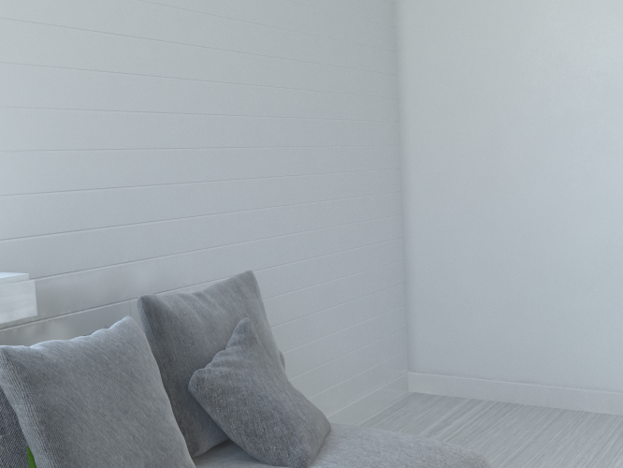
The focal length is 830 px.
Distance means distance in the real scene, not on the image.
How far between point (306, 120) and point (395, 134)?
1.01 metres

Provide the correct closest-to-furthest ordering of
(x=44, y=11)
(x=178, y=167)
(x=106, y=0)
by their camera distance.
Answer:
(x=44, y=11)
(x=106, y=0)
(x=178, y=167)

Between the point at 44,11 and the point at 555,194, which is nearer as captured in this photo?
the point at 44,11

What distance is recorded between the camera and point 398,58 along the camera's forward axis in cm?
522

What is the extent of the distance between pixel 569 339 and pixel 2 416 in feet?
11.2

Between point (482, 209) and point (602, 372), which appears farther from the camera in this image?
point (482, 209)

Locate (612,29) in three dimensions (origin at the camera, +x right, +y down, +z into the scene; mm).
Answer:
(1667, -1135, 4486)

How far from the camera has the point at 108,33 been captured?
3.26m

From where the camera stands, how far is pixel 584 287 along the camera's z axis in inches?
186

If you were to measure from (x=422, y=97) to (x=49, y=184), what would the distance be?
2.76 m

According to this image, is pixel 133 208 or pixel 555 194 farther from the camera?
pixel 555 194

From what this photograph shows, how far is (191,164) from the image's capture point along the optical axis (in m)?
3.65

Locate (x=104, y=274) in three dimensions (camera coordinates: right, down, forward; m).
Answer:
(-0.79, 0.16, 3.25)

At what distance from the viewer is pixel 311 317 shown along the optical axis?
445 centimetres

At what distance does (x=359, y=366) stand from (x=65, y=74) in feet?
8.35

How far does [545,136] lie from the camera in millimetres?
4751

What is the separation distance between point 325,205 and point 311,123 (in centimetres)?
46

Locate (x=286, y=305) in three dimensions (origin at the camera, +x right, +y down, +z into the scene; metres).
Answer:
(-0.12, 0.37, 4.26)

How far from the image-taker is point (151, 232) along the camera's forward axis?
11.3ft

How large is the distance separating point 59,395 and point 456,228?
3.26m

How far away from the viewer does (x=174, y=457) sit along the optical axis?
2.54 meters

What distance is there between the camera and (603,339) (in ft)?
15.4

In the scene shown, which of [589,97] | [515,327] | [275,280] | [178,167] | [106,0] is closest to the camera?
[106,0]
